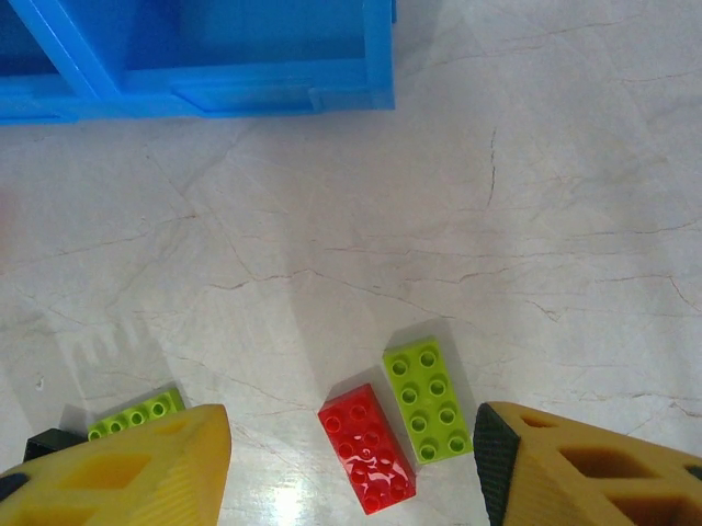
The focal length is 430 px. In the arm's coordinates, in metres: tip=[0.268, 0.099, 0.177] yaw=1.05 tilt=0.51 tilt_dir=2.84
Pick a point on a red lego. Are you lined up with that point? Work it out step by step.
Red lego: pixel (369, 452)
Going straight down, the gripper lands at: (385, 334)
Gap right in the picture: about -0.009 m
Gap up in the picture: about -0.064 m
Picture right, in the arm's axes = (cos(yaw), sin(yaw)) = (cos(1.05), sin(1.05)) = (0.498, 0.867)
Picture up, in the arm's axes = (-sin(yaw), cos(yaw)) = (-0.867, 0.498)
Move = gap right * picture right + gap up * picture up = -0.009 * (0.498, 0.867) + (-0.064) * (-0.867, 0.498) = (0.051, -0.040) m
New position = tip + move = (0.268, 0.099) + (0.051, -0.040) = (0.319, 0.059) m
Distance to move = sqrt(0.051^2 + (-0.040)^2) = 0.065 m
Lined up (within 0.02 m)? 0.065 >= 0.02, so no
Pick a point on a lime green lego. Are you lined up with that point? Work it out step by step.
Lime green lego: pixel (415, 366)
Going straight down, the gripper lands at: (385, 334)
Gap right in the picture: about 0.017 m
Gap up in the picture: about -0.016 m
Picture right, in the arm's axes = (cos(yaw), sin(yaw)) = (cos(1.05), sin(1.05)) = (0.498, 0.867)
Picture up, in the arm's axes = (-sin(yaw), cos(yaw)) = (-0.867, 0.498)
Move = gap right * picture right + gap up * picture up = 0.017 * (0.498, 0.867) + (-0.016) * (-0.867, 0.498) = (0.022, 0.007) m
New position = tip + move = (0.268, 0.099) + (0.022, 0.007) = (0.290, 0.106) m
Distance to move = sqrt(0.022^2 + 0.007^2) = 0.023 m
Lined up (within 0.02 m)? 0.023 >= 0.02, so no
